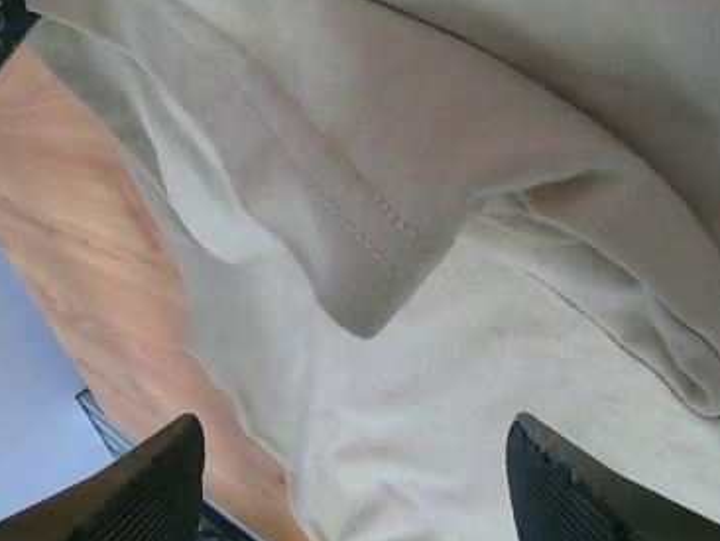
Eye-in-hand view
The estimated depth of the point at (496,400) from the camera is 22.2 cm.
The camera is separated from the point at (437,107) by 13.7 cm.
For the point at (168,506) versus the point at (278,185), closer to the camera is the point at (168,506).
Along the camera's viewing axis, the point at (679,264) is 12.9 cm out.
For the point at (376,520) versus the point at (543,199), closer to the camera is the point at (543,199).
